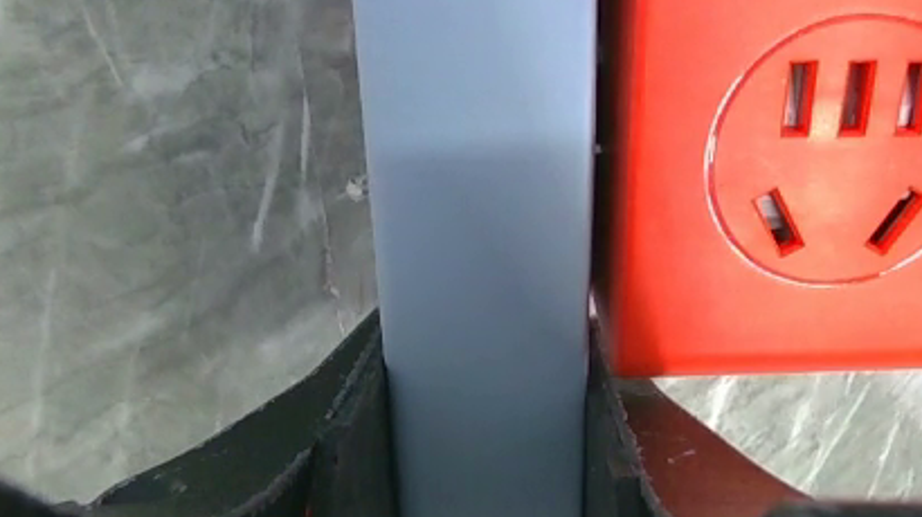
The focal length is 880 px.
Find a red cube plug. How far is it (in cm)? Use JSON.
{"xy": [853, 113], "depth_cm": 9.5}
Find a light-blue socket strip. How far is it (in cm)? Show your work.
Pixel: (473, 133)
Endpoints: (372, 203), (590, 203)
Size in pixels = 590 − 372 = 218 px
Physical size ≈ 2.4 cm
Depth = focal length × physical size ÷ size in pixels = 880 × 2.4 ÷ 218 = 9.7 cm
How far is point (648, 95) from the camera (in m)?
0.091
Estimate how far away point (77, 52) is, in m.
0.139
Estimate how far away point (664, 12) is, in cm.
8.8
